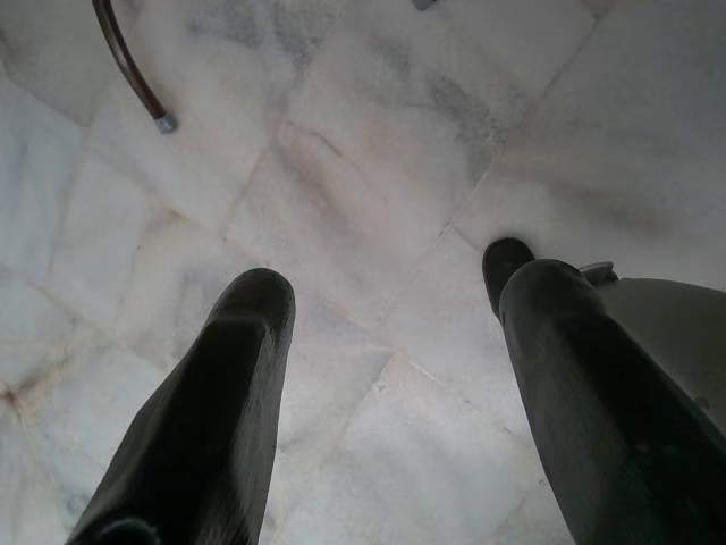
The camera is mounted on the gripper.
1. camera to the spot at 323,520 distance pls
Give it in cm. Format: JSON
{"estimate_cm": 69.8}
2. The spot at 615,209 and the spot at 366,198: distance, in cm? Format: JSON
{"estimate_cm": 31.2}
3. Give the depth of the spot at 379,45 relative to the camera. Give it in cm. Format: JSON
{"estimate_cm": 59.9}
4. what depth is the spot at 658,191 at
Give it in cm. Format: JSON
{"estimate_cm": 55.7}
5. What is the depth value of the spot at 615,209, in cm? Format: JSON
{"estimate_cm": 56.8}
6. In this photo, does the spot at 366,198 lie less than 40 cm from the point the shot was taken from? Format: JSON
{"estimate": false}
